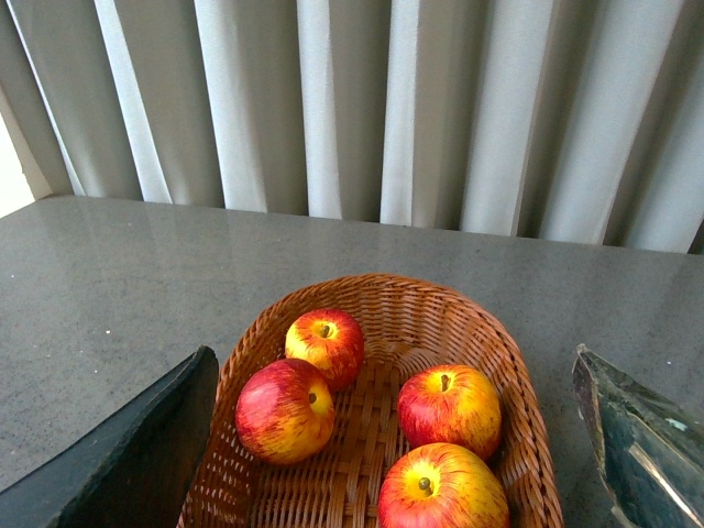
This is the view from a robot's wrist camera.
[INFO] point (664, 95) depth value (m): 0.567
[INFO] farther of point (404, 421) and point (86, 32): point (86, 32)
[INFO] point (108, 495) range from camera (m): 0.062
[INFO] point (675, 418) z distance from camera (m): 0.073
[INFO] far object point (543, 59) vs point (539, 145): point (539, 145)
